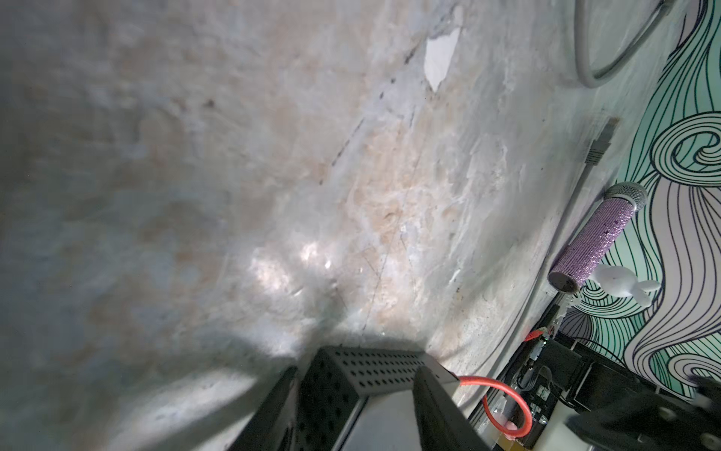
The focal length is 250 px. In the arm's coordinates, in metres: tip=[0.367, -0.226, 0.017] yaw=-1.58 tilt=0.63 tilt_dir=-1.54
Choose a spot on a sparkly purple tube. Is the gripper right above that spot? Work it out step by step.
Sparkly purple tube: pixel (579, 259)
Going straight down, the gripper lands at: (352, 378)
Gap right in the image ≈ 0.387 m
Gap up in the image ≈ -0.092 m (measured in the arm's xy plane; from this camera angle, the point appears above the landing spot)
Image right, in the arm's axes = (cos(yaw), sin(yaw)) = (cos(-1.58), sin(-1.58)) = (-0.009, -1.000)
Image up, in the arm's axes = (-sin(yaw), cos(yaw)) = (1.000, -0.009)
Move = gap right × image right + gap up × image up = 0.387 × (-0.009, -1.000) + (-0.092) × (1.000, -0.009) = (-0.095, -0.386) m
Goal = tip + move = (0.367, -0.226) + (-0.095, -0.386) = (0.272, -0.612) m
Length of the move = √((-0.095)² + (-0.386)²) = 0.398 m
Lined up (within 0.02 m)? 0.398 ≥ 0.02, so no
